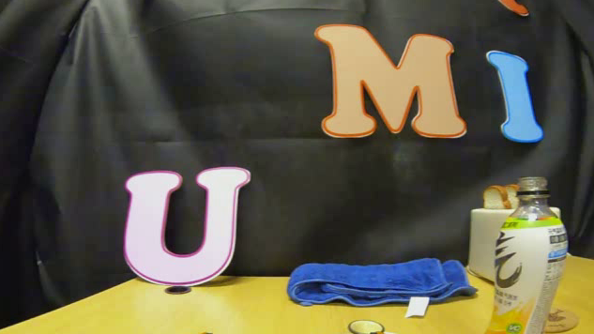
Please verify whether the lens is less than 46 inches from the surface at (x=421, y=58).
Yes
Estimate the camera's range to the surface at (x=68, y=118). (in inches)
24.9 inches
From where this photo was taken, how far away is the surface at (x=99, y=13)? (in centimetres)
71.3 centimetres
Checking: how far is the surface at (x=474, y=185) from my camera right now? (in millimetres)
657 millimetres
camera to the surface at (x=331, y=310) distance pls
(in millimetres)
427 millimetres
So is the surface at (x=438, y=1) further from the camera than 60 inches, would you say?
No
